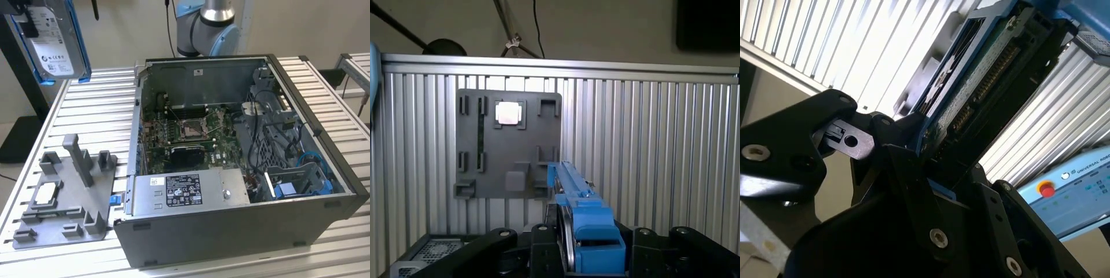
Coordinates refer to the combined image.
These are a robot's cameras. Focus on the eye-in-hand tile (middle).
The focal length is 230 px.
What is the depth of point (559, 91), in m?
0.47
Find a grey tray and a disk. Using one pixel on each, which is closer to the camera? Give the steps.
Grey tray: pixel (494, 165), depth ≈ 45.1 cm
Disk: pixel (572, 192), depth ≈ 16.6 cm
Compare the depths: 16.6 < 45.1
Closer to the camera: disk
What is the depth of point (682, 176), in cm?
49.3
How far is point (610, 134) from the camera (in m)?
0.48
